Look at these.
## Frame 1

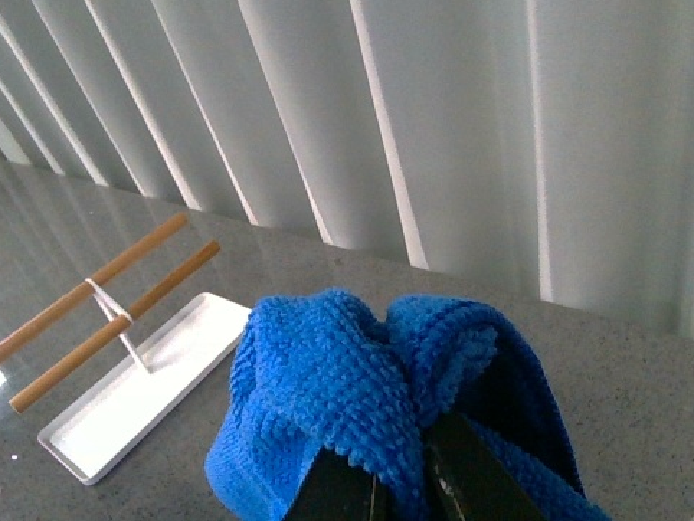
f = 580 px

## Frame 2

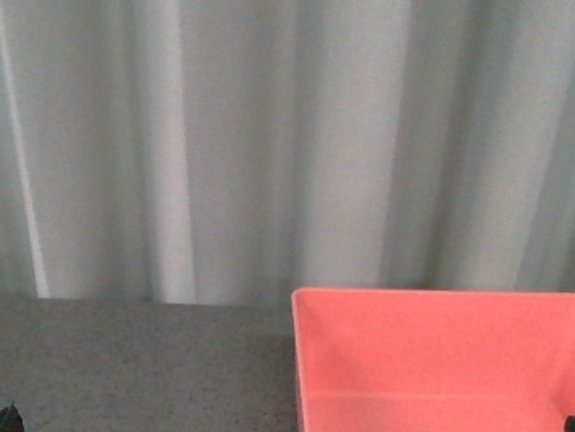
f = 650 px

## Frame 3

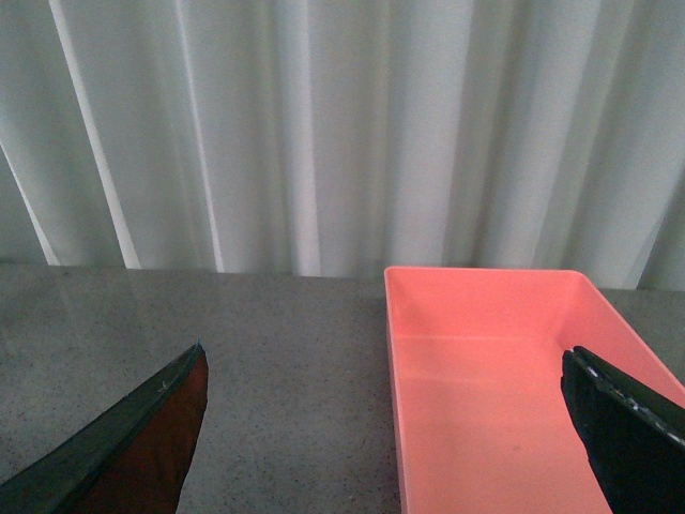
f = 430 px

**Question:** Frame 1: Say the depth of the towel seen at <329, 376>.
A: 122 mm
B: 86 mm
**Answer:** B

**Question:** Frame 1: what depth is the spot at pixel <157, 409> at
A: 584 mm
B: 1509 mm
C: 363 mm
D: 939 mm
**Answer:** A

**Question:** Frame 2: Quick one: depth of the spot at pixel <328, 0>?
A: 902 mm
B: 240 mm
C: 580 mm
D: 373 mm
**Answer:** C

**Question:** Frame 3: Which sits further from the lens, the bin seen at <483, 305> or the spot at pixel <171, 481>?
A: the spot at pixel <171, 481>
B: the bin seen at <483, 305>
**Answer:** B

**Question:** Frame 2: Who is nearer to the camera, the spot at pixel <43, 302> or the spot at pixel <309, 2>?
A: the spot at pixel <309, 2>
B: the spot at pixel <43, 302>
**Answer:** A

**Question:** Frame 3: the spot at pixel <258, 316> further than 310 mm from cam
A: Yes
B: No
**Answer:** A

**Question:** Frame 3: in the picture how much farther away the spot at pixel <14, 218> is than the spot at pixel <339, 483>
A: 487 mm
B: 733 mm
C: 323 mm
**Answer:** C

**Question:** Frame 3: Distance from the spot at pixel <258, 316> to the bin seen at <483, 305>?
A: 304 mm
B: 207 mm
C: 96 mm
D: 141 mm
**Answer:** A

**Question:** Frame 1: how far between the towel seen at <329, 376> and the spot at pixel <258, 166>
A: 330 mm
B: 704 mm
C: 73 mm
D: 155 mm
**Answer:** B

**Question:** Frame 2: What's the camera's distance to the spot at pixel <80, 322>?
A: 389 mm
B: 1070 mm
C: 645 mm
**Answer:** C

